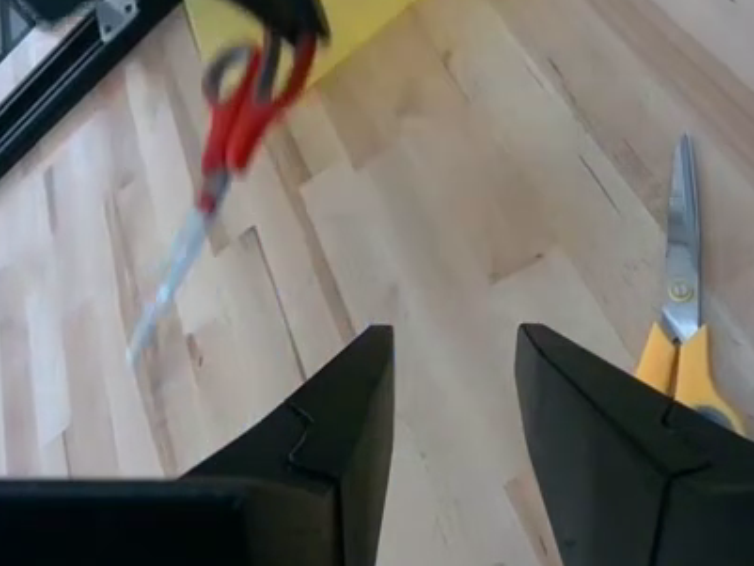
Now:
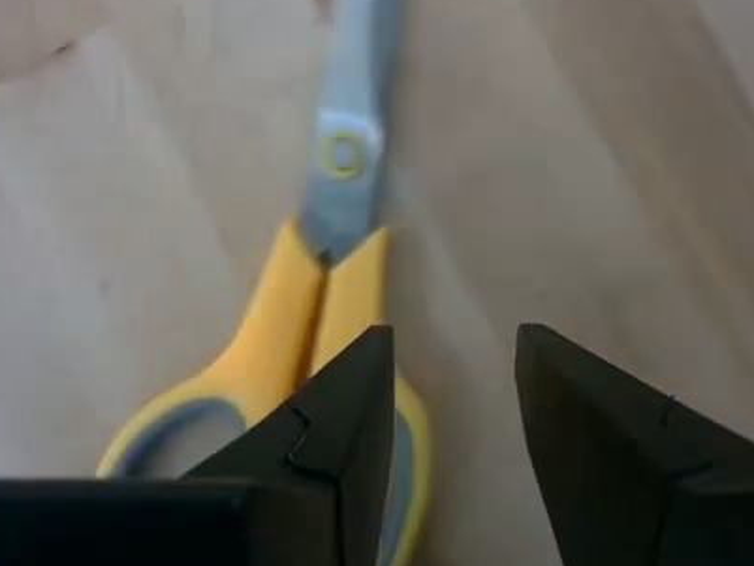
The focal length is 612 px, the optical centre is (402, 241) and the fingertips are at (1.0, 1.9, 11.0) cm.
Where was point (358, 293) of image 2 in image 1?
[697, 356]
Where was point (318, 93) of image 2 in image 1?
[665, 264]
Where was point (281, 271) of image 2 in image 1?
[653, 347]
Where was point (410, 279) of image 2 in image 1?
[728, 353]
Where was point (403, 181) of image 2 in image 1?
[716, 303]
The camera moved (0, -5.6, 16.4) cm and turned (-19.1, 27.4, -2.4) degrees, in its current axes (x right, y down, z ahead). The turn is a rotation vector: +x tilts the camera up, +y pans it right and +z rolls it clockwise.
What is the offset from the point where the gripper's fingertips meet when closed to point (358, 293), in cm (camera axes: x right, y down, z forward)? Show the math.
In image 1: (697, 356)
Lens distortion: small
Corrected for the turn = (697, 356) rotated by (19.1, -27.4, 2.4) degrees = (381, 150)
Shift in y = 150 - 293 = -143 px
Pixels from centre = 150 - 241 = -91 px
Depth = (focal length * move down - pixels from centre * move ahead) / shift = (612 * (-5.6) - (-91) * 16.4) / (-143) = (-3427.2 - (-1492.4)) / (-143) = -1934.8 / (-143) = 13.5 cm
Right of the camera = (x - centre x) * depth / focal length = (358 - 402) * 13.5 / 612 = -1.0 cm
Down from the camera = (y - centre y) * depth / focal length = (293 - 241) * 13.5 / 612 = 1.1 cm
Offset = (right, down, depth) - fingertips = (-1.0, 1.1, 13.5) - (1.0, 1.9, 11.0) = (-2.0, -0.8, 2.5) cm
Would closing now pinch that exact spot? no
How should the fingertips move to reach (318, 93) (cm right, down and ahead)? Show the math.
In image 1: (665, 264)
Lens distortion: small
Corrected for the turn = (665, 264) rotated by (19.1, -27.4, 2.4) degrees = (362, 62)
Shift in x = 362 - 318 = 44 px
Pixels from centre = 362 - 402 = -40 px
Depth = (focal length * move right - pixels from centre * move ahead) / shift = (612 * 0 - (-40) * 16.4) / 44 = (0 - (-656)) / 44 = 656 / 44 = 14.9 cm
Right of the camera = (x - centre x) * depth / focal length = (318 - 402) * 14.9 / 612 = -2.0 cm
Down from the camera = (y - centre y) * depth / focal length = (93 - 241) * 14.9 / 612 = -3.6 cm
Offset = (right, down, depth) - fingertips = (-2.0, -3.6, 14.9) - (1.0, 1.9, 11.0) = (-3.0, -5.5, 3.9) cm
Would closing now pinch that exact spot? no
